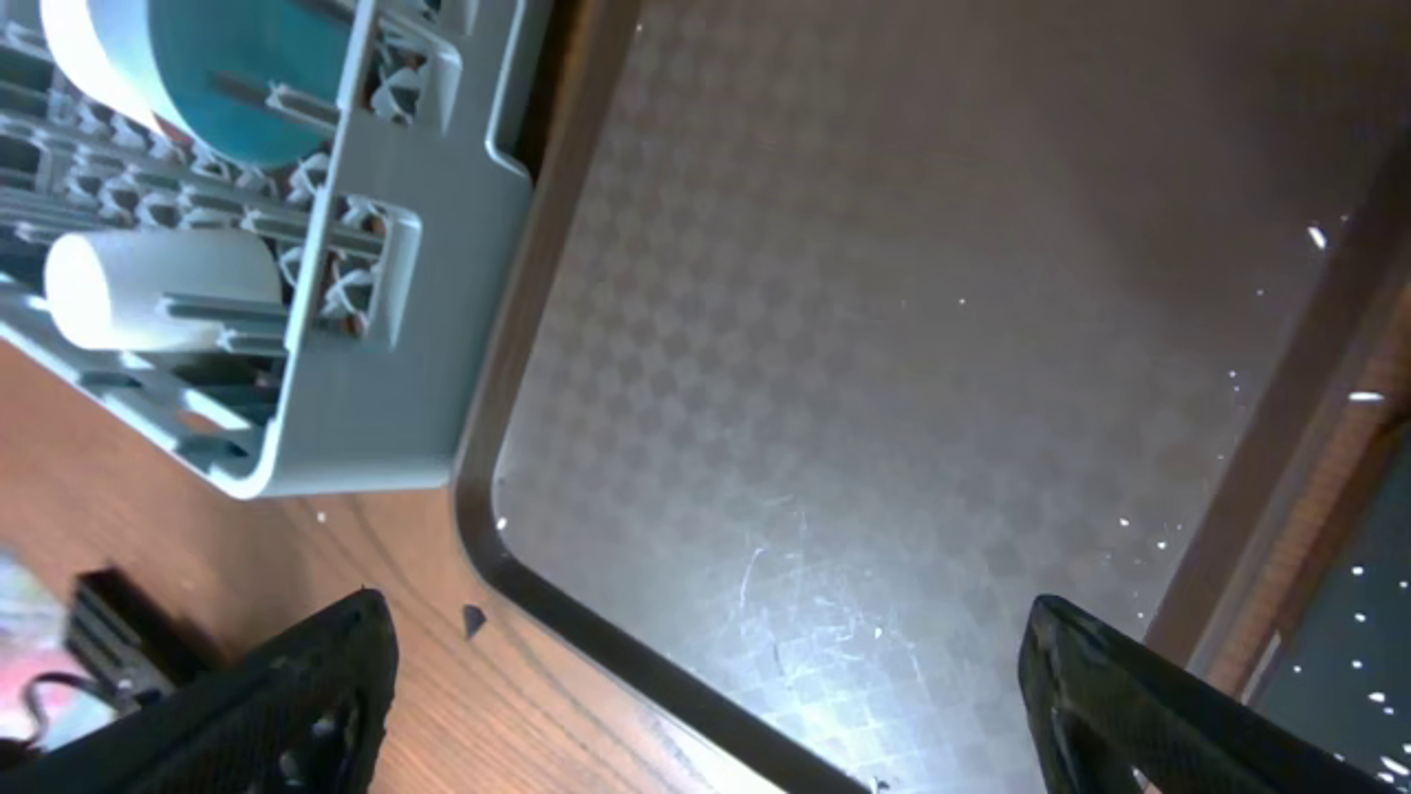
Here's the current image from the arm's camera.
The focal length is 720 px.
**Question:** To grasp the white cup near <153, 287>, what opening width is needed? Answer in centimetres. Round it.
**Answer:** Best guess: 6 centimetres.

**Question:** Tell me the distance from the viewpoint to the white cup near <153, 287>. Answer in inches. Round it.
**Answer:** 14 inches, roughly.

